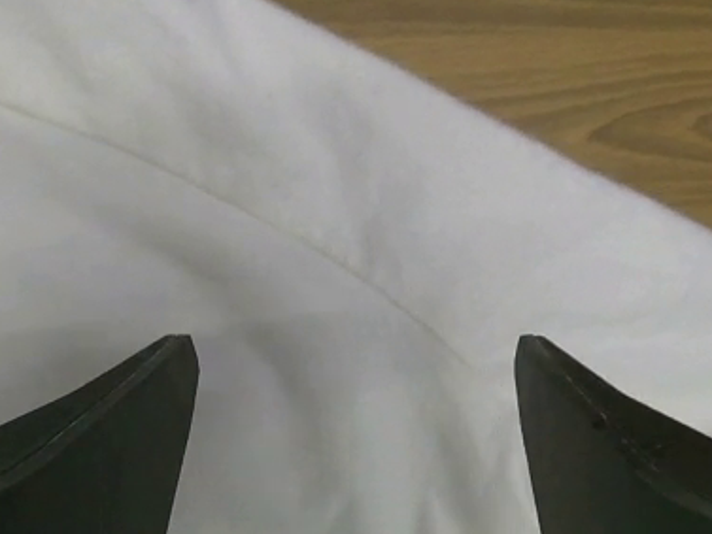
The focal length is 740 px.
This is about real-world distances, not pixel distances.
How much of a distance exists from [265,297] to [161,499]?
0.08 m

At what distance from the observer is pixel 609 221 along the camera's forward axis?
245 millimetres

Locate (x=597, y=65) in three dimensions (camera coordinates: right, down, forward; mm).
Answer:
(81, -68, 243)

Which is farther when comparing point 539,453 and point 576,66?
point 576,66

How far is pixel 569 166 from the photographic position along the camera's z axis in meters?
0.24

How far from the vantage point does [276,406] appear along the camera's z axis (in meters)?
0.20

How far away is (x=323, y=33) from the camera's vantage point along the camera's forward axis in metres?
0.21

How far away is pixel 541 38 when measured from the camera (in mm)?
235

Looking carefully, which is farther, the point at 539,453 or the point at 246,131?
the point at 246,131

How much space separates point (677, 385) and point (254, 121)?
172mm

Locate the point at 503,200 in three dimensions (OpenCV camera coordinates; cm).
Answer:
(4.6, -2.1, 23.0)

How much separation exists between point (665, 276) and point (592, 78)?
7.3 centimetres

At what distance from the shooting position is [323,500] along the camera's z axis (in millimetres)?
210

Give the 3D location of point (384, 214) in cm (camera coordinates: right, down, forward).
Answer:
(0.8, -1.5, 21.6)

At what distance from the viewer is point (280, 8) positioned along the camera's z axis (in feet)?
0.67

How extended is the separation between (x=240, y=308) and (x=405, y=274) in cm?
5.0

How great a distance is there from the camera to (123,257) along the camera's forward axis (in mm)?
191

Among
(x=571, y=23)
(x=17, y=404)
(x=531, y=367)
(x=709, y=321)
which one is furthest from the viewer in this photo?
(x=709, y=321)

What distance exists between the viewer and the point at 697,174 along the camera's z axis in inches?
10.22

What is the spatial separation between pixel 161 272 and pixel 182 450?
0.208ft

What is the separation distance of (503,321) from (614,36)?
105 mm

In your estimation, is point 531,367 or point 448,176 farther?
point 448,176

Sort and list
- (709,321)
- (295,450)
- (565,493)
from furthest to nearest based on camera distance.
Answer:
(709,321) → (295,450) → (565,493)
